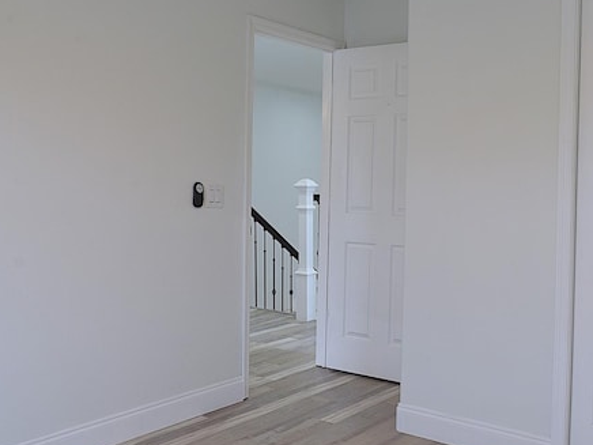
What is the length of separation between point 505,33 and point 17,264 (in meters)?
2.35

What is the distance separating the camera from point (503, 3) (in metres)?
2.92

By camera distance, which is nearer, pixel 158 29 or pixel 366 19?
pixel 158 29

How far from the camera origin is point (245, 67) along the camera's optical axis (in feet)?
12.1

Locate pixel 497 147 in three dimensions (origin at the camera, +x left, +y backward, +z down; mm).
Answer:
(-928, -2968, -346)

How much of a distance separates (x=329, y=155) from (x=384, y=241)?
0.69 metres

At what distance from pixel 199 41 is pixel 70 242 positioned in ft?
4.15

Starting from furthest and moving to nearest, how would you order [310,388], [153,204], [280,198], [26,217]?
[280,198] > [310,388] > [153,204] > [26,217]

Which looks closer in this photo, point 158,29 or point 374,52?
point 158,29

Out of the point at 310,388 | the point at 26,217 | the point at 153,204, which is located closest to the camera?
the point at 26,217

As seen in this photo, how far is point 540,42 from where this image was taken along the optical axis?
111 inches

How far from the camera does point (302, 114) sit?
8.71 m

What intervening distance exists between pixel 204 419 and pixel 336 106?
6.92 ft

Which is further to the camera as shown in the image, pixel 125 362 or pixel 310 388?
pixel 310 388

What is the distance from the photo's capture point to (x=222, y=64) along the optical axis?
141 inches

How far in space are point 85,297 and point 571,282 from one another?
2.16m

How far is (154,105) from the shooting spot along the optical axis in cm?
323

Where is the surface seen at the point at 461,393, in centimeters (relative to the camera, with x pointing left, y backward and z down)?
(-79, -311, 82)

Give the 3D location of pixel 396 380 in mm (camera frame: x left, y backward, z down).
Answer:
(-630, -4097, 992)

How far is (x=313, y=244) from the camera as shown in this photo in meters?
6.35

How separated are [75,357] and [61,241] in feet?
1.72

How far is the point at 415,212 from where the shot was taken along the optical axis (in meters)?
3.25

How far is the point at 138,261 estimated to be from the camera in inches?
126
